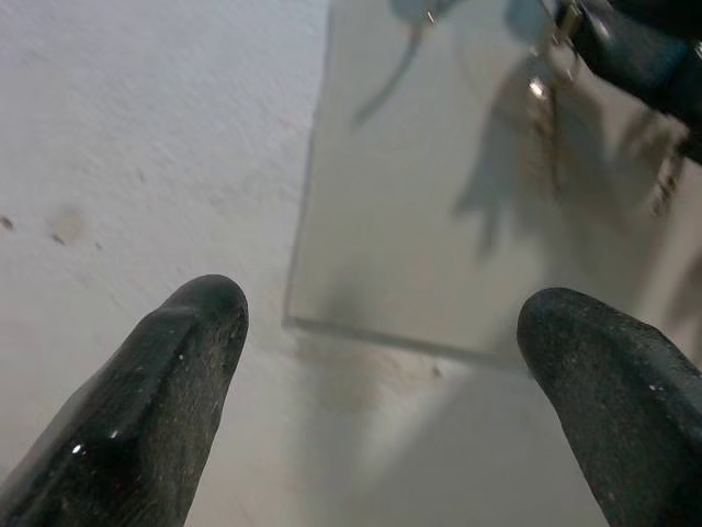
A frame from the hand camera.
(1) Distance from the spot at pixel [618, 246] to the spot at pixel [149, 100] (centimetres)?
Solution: 26.5 cm
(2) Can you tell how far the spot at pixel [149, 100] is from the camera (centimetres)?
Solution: 24.5 cm
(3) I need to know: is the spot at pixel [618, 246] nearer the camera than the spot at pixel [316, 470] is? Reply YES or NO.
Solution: YES
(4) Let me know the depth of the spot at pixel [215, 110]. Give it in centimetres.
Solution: 24.2 cm
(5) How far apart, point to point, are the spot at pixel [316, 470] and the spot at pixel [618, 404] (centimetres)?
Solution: 24.4 cm
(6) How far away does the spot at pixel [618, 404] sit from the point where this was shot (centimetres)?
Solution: 7.1 cm
